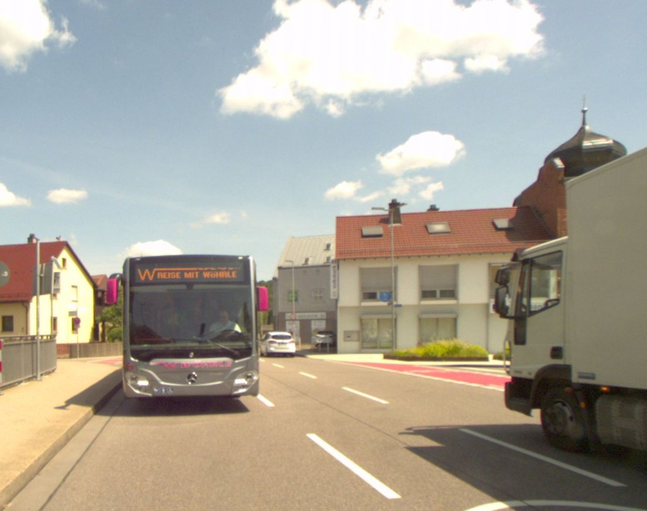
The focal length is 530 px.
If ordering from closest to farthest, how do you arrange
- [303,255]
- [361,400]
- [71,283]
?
[361,400]
[71,283]
[303,255]

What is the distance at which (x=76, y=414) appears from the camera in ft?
28.8

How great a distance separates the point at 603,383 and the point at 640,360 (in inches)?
28.7

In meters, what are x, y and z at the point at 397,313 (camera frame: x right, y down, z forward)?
(4.03, 3.68, 34.75)

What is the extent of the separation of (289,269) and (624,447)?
174 ft

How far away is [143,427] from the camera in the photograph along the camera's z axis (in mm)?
8495

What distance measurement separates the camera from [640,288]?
563 centimetres

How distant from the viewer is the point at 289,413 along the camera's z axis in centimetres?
1013

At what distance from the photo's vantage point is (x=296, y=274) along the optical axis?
2292 inches

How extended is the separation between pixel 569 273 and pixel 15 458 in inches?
271

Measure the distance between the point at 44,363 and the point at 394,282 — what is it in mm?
23742

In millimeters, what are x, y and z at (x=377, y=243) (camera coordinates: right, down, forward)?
(2797, -611, 35940)

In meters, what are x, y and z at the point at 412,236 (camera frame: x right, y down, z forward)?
(5.00, -0.99, 36.60)

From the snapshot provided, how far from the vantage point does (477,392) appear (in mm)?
13787

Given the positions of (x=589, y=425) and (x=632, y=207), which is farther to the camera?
(x=589, y=425)

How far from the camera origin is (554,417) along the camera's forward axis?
690 centimetres

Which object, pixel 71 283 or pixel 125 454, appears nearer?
pixel 125 454

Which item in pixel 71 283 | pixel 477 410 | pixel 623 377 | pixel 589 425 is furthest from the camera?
pixel 71 283

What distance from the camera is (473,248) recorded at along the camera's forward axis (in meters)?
34.8

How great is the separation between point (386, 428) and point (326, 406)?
106 inches

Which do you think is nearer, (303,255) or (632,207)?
(632,207)

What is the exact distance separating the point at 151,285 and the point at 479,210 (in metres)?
33.1

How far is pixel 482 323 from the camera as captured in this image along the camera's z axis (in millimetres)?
34715
